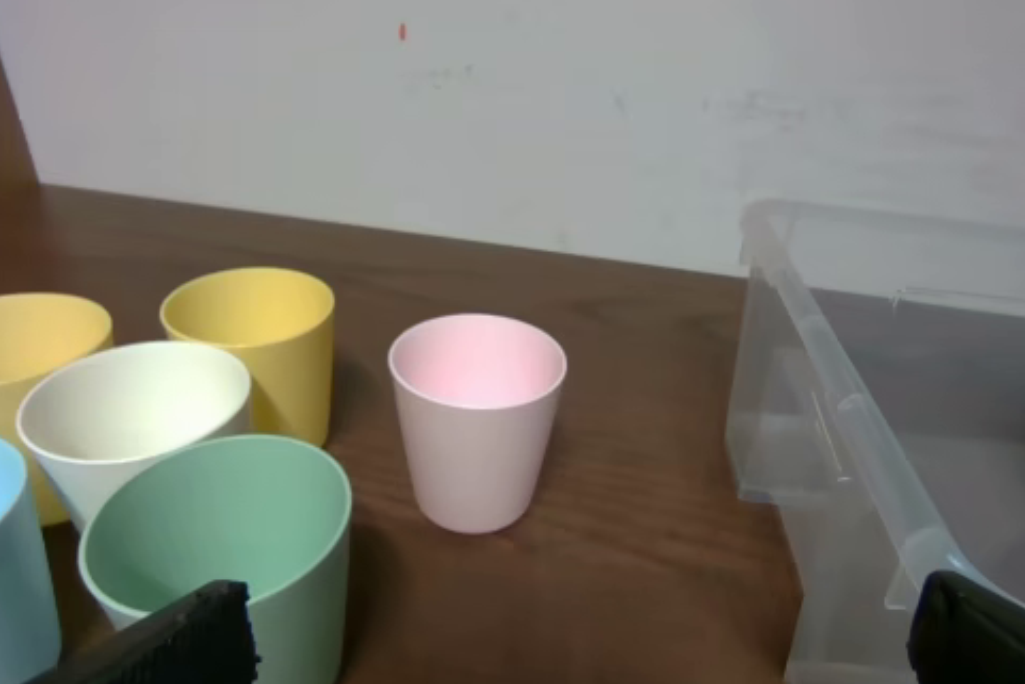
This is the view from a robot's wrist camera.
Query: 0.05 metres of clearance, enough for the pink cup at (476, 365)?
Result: no
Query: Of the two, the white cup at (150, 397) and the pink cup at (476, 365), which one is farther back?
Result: pink cup
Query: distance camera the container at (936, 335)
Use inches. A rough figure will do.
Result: 15
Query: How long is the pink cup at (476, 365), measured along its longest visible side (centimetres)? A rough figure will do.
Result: 10
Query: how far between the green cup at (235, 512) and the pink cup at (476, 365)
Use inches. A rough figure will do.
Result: 5
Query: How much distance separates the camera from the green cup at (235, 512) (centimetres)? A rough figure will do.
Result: 25
